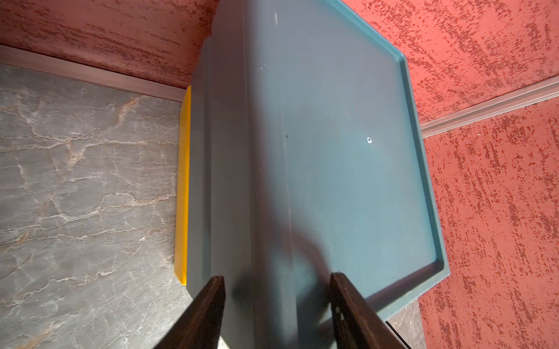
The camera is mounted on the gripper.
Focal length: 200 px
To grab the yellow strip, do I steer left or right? left
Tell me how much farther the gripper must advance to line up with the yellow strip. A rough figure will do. approx. 0.10 m
